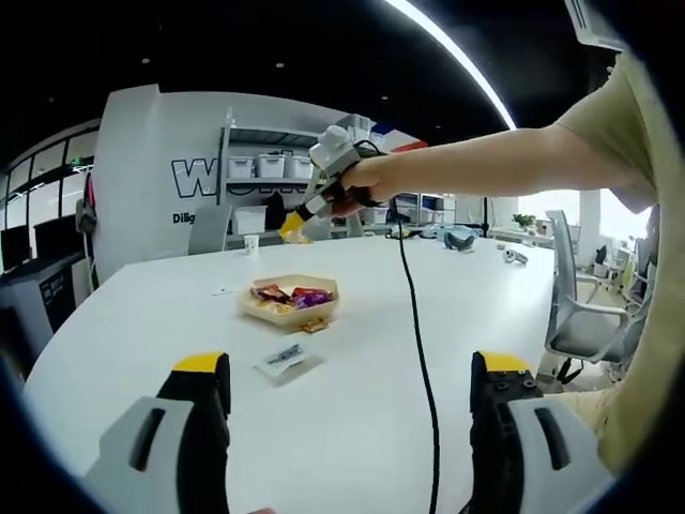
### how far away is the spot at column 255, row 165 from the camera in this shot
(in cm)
Around 215 centimeters.

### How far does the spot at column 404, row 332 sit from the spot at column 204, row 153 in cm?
Around 292 centimeters.

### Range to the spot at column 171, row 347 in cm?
Around 25 centimeters.

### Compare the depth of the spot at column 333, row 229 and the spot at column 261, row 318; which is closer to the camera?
The spot at column 261, row 318.

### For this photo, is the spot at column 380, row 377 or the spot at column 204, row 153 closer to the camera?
The spot at column 380, row 377.

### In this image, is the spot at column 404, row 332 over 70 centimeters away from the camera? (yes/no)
No.

